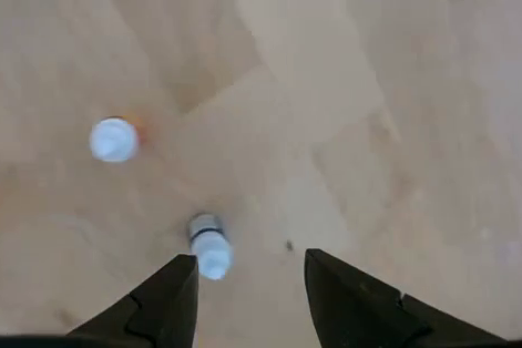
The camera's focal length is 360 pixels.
The estimated width of the white cap located at (x=113, y=134) is 1.8 cm.
